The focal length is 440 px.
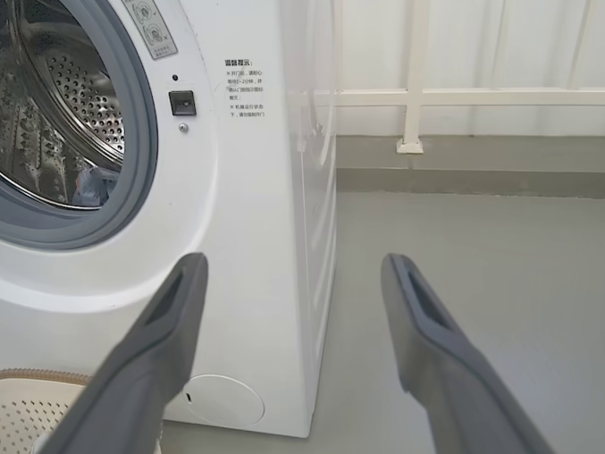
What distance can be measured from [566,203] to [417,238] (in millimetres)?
406

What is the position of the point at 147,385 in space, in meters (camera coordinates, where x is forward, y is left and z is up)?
(0.070, 0.025, -0.025)

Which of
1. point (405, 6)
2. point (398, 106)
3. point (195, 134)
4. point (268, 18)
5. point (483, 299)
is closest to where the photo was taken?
point (268, 18)

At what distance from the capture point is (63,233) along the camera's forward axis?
0.462 metres

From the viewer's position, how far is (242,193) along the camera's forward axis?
0.381 meters

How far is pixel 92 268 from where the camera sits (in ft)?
1.591

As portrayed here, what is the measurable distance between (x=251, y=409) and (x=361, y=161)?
0.786 metres

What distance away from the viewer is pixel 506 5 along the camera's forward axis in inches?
40.09

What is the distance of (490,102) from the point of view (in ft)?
3.597

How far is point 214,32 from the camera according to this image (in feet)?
1.018

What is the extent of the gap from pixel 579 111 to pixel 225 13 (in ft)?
4.063

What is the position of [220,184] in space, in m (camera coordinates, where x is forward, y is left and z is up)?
(0.381, 0.073, 0.037)

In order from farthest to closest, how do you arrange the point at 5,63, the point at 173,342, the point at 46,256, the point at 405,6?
the point at 405,6 → the point at 5,63 → the point at 46,256 → the point at 173,342

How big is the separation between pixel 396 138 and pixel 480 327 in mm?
682

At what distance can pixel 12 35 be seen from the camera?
640 millimetres

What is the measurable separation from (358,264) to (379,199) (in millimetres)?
290

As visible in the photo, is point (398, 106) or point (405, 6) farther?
point (398, 106)

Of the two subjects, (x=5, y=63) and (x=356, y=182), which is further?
(x=356, y=182)

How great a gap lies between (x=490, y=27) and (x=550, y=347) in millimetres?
771

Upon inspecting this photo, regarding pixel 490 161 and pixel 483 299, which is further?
pixel 490 161

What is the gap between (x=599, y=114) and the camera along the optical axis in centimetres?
122.0

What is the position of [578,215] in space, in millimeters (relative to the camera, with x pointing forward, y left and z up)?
(1042, -632, 26)

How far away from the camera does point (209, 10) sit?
30.2cm
